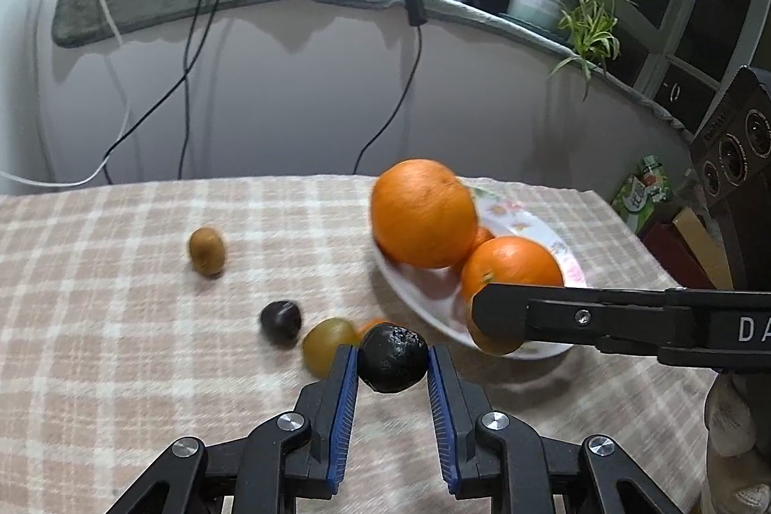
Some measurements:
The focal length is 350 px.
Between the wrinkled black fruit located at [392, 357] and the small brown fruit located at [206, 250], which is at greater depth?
the small brown fruit
